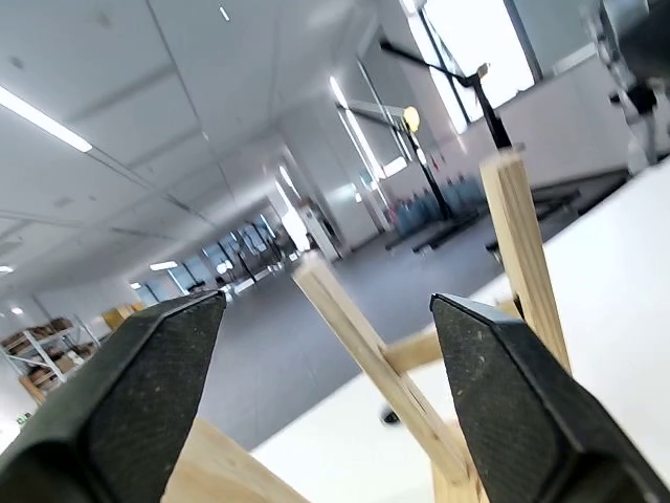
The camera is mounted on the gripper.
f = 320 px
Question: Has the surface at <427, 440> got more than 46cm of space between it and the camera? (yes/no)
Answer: no

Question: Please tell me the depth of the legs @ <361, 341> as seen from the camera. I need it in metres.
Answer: approx. 0.216m

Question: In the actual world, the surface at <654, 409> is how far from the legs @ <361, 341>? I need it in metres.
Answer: approx. 0.247m

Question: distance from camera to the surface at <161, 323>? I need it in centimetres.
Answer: approx. 7.0cm

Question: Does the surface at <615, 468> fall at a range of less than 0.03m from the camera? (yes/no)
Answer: no

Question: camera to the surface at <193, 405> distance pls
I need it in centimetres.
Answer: approx. 8.2cm

